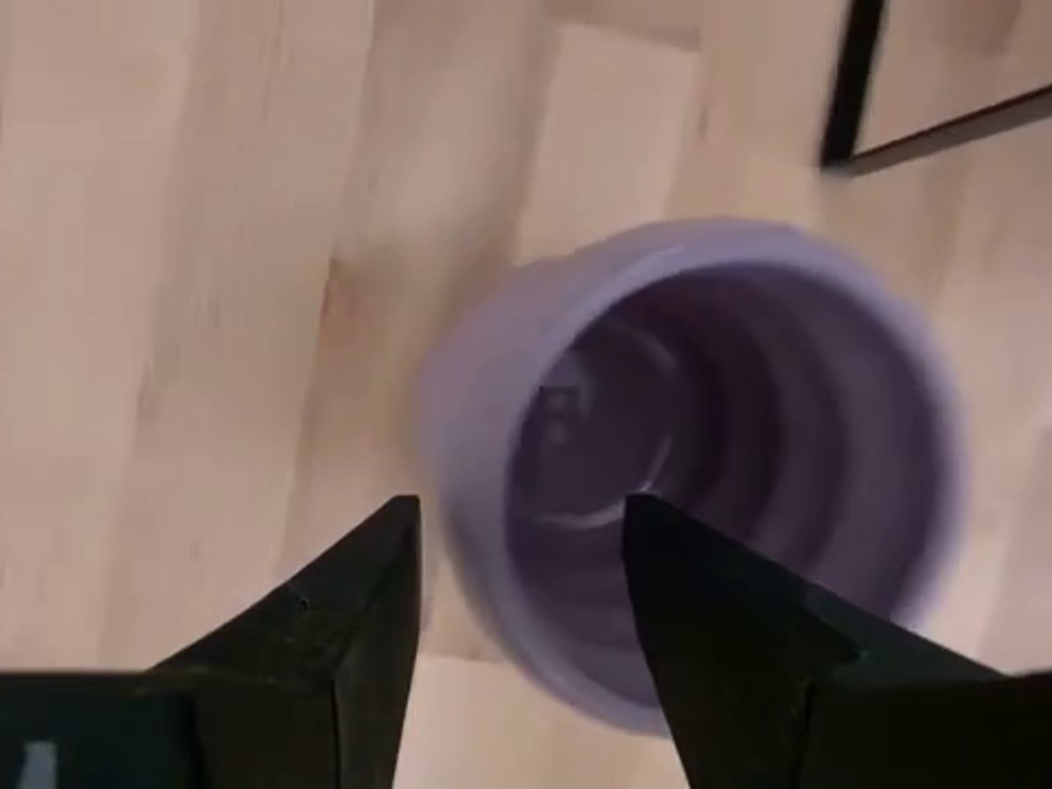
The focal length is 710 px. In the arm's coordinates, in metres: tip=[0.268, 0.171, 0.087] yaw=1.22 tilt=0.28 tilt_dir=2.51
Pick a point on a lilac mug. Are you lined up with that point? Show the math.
Lilac mug: at (715, 448)
Spot straight below the gripper: (473, 431)
Gap right in the image ≈ 0.059 m
Gap up in the image ≈ 0.000 m
Image right, in the arm's axes = (cos(yaw), sin(yaw)) = (cos(1.22), sin(1.22)) = (0.344, 0.939)
Image up, in the arm's axes = (-sin(yaw), cos(yaw)) = (-0.939, 0.344)
Move = gap right × image right + gap up × image up = 0.059 × (0.344, 0.939) + 0.000 × (-0.939, 0.344) = (0.020, 0.055) m
Goal = tip + move = (0.268, 0.171) + (0.020, 0.055) = (0.288, 0.226) m
Distance to move = √(0.020² + 0.055²) = 0.059 m
Lined up (within 0.02 m)? 0.059 ≥ 0.02, so no
